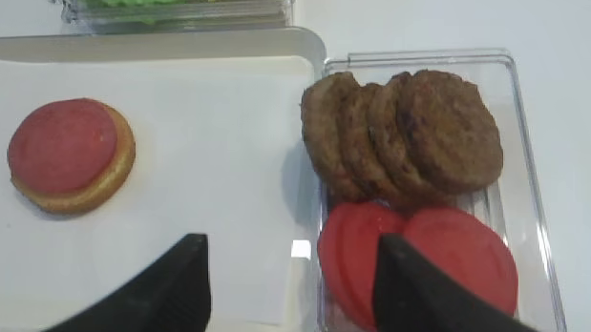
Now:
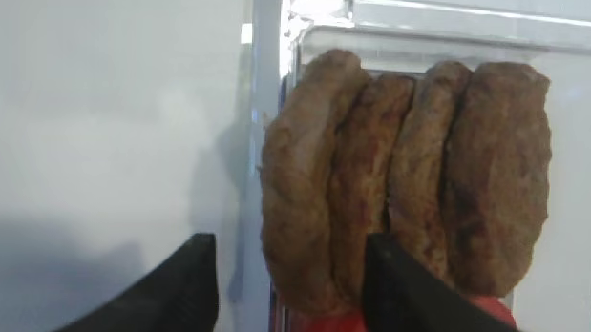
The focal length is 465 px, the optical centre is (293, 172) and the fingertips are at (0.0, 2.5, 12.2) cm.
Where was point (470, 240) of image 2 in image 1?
[413, 135]
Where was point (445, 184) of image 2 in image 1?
[397, 113]
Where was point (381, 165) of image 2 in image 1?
[361, 106]
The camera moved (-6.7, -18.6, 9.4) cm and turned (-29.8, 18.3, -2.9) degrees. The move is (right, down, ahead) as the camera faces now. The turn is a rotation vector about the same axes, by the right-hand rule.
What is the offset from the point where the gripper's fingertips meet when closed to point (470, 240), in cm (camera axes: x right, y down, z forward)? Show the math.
Same point in image 1: (413, 135)
Lens distortion: small
With the camera's turn undone = (413, 135) rotated by (29.8, -18.3, 2.9) degrees = (276, -137)
Parallax in y = -137 - 240 = -377 px
Pixels from centre = -137 - 172 = -309 px
Depth = (focal length * move down - pixels from centre * move ahead) / parallax = (465 * (-18.6) - (-309) * 9.4) / (-377) = (-8649 - (-2904.6)) / (-377) = -5744.4 / (-377) = 15.2 cm
Right of the camera = (x - centre x) * depth / focal length = (470 - 293) * 15.2 / 465 = 5.8 cm
Down from the camera = (y - centre y) * depth / focal length = (240 - 172) * 15.2 / 465 = 2.2 cm
From the fingertips = (right, down, depth) - fingertips = (5.8, 2.2, 15.2) - (0.0, 2.5, 12.2) = (5.8, -0.3, 3.0) cm
Is that point where the fingertips would close? no
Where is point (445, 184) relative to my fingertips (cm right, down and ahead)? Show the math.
Same point in image 1: (397, 113)
Lens distortion: small
With the camera's turn undone = (397, 113) rotated by (29.8, -18.3, 2.9) degrees = (260, -172)
Parallax in y = -172 - 184 = -356 px
Pixels from centre = -172 - 172 = -344 px
Depth = (focal length * move down - pixels from centre * move ahead) / parallax = (465 * (-18.6) - (-344) * 9.4) / (-356) = (-8649 - (-3233.6)) / (-356) = -5415.4 / (-356) = 15.2 cm
Right of the camera = (x - centre x) * depth / focal length = (445 - 293) * 15.2 / 465 = 5.0 cm
Down from the camera = (y - centre y) * depth / focal length = (184 - 172) * 15.2 / 465 = 0.4 cm
From the fingertips = (right, down, depth) - fingertips = (5.0, 0.4, 15.2) - (0.0, 2.5, 12.2) = (5.0, -2.1, 3.0) cm
Is that point where the fingertips would close? no
